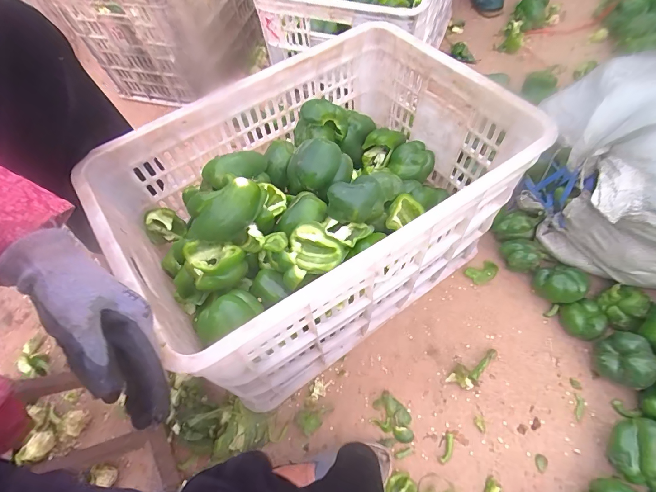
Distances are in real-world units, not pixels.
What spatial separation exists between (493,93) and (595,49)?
0.666m

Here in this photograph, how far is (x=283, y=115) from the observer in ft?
2.049

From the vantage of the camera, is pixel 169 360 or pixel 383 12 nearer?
pixel 169 360

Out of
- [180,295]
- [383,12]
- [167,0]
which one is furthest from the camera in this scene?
[167,0]

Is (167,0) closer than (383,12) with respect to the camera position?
No

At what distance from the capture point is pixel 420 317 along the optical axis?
62.8 cm

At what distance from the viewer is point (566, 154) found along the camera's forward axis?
21.16 inches

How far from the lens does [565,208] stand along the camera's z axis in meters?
0.542

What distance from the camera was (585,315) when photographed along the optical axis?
563 mm

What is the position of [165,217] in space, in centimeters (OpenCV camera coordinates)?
(-26.2, -4.6, 56.5)

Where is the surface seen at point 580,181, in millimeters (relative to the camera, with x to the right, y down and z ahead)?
(369, -94, 513)

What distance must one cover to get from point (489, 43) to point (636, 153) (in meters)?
0.647

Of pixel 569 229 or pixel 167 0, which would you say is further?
pixel 167 0

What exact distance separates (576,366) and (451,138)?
16.66 inches

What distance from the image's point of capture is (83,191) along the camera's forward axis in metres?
0.439

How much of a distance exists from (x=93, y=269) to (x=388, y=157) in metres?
0.509

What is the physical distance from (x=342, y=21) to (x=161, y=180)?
427 millimetres

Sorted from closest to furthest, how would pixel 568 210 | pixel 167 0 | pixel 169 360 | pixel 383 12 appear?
pixel 169 360, pixel 568 210, pixel 383 12, pixel 167 0

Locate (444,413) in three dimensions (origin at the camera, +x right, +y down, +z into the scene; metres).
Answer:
(0.185, 0.265, 0.554)

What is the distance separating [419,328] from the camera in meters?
0.620

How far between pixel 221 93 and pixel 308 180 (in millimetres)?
170

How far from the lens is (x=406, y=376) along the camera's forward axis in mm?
582

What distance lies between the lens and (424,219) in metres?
0.372
